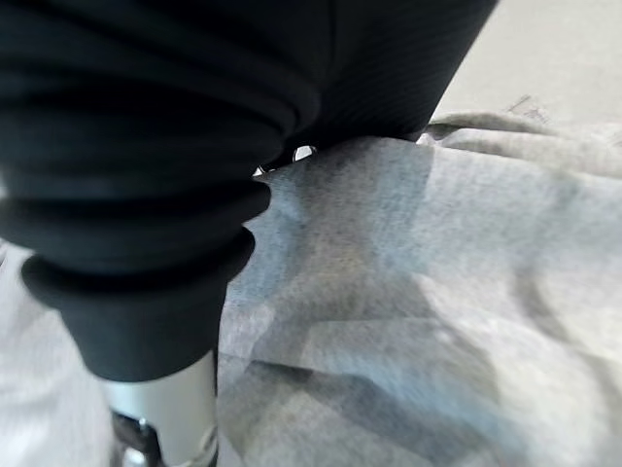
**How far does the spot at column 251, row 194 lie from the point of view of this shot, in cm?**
It's about 6.3 cm away.

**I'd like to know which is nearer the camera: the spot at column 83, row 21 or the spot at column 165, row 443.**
Closer: the spot at column 83, row 21

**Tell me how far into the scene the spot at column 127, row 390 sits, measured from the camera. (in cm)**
Depth: 6.3 cm.

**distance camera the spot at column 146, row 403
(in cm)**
Approximately 6.4 cm.

